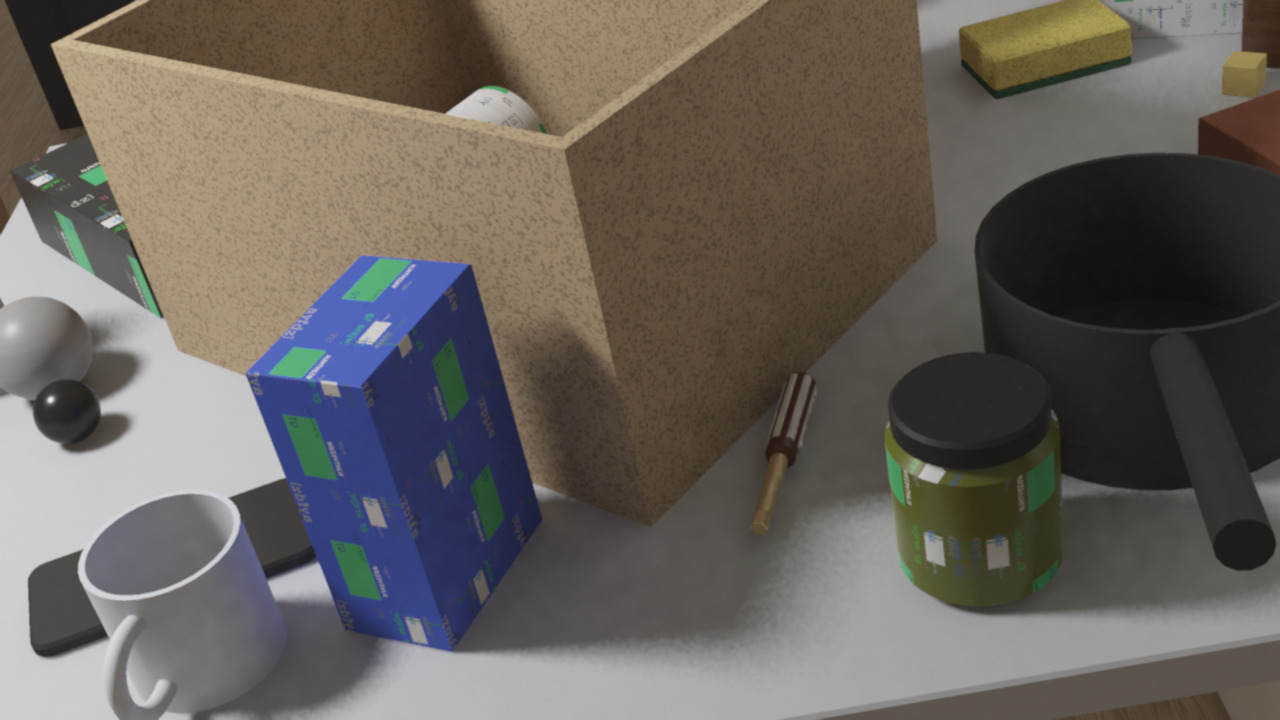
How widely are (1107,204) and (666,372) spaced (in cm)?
26.8

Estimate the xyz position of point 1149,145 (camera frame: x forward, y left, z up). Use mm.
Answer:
(1052, -335, 141)

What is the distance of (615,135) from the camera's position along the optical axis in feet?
2.386

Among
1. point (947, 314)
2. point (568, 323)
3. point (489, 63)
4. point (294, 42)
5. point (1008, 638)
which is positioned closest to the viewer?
point (1008, 638)

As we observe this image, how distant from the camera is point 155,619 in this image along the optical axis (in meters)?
0.738

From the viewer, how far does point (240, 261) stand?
938 millimetres

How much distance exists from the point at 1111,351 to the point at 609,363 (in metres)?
0.234

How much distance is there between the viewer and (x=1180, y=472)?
30.34 inches

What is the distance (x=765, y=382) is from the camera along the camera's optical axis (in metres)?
0.879

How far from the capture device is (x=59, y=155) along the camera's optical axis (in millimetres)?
1202

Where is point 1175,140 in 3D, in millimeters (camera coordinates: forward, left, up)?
(1051, -352, 144)

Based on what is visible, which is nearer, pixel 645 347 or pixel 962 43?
pixel 645 347

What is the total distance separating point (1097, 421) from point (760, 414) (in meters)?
0.192

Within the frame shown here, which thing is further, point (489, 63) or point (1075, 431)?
point (489, 63)

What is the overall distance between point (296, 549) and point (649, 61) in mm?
410

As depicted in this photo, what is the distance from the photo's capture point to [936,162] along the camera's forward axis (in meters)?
1.084

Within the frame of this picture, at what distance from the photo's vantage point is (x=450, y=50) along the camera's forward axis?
117.6cm
